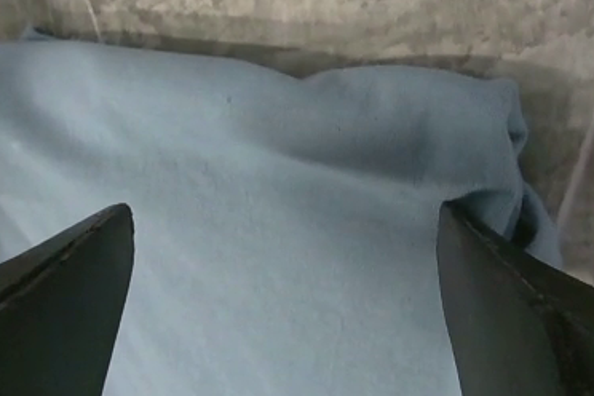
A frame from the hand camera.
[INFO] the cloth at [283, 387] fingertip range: 3 inches.
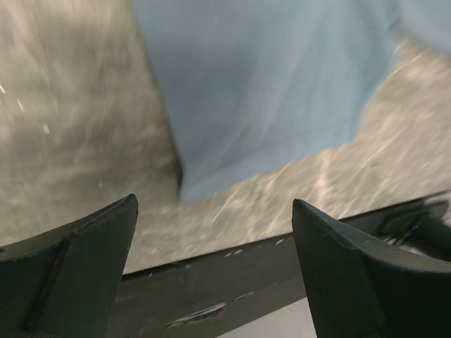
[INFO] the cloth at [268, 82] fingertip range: 4 inches.
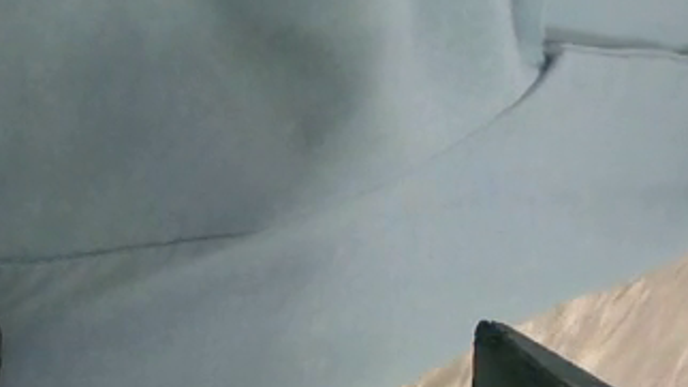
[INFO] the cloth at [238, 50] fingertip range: 2 inches.
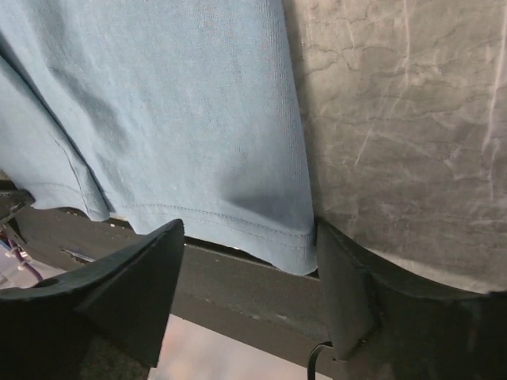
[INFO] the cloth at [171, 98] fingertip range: 3 inches.
